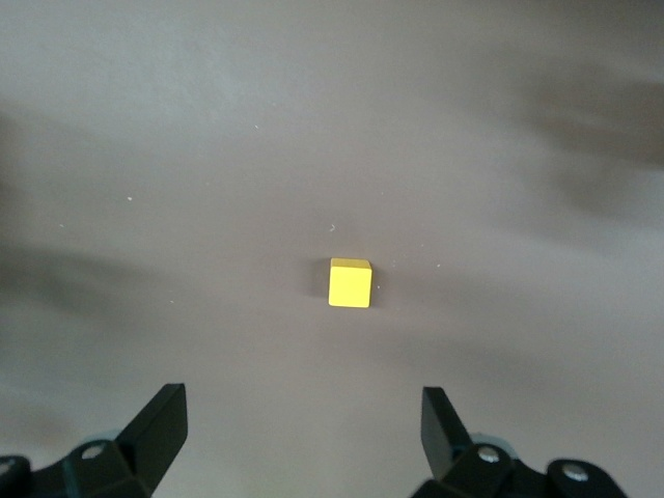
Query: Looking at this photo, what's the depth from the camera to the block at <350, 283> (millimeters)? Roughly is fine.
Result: 485 millimeters
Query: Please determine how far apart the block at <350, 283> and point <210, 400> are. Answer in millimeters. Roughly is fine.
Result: 281 millimeters
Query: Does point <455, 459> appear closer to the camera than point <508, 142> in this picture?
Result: Yes
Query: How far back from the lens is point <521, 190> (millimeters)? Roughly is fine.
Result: 503 millimeters
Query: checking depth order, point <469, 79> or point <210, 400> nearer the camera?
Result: Point <469, 79>
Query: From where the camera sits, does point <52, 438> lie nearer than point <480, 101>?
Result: No
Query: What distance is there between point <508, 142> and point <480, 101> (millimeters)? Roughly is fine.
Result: 61 millimeters
